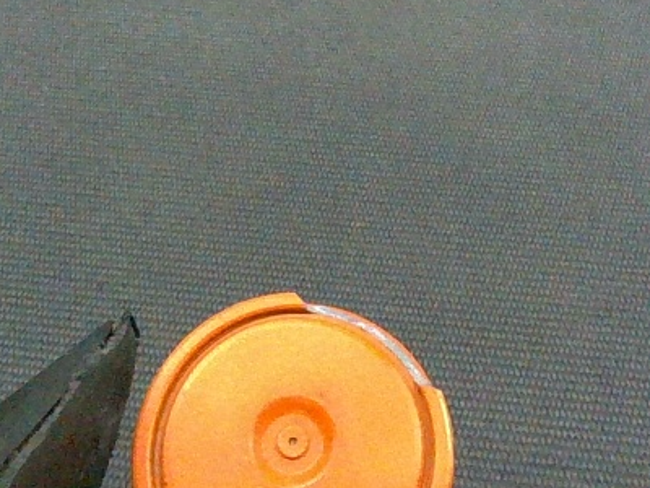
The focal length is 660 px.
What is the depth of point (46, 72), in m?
0.245
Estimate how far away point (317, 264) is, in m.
0.198
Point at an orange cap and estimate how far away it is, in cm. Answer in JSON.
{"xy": [294, 444], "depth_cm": 9.3}
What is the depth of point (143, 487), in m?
0.088
